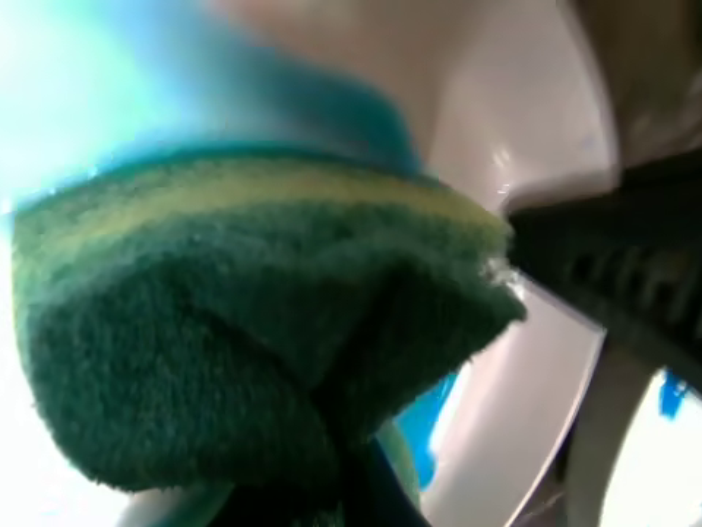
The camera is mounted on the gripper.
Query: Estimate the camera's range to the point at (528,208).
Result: about 10.6 centimeters
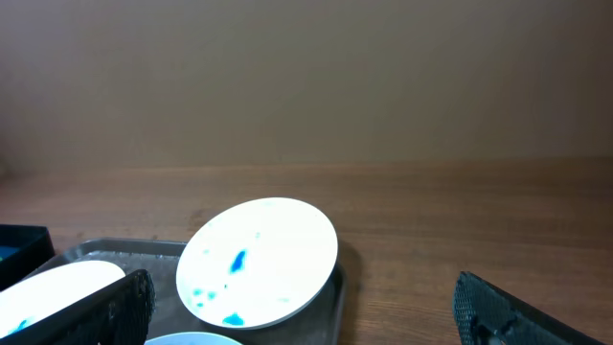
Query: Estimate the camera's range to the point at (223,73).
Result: about 59.3 centimeters
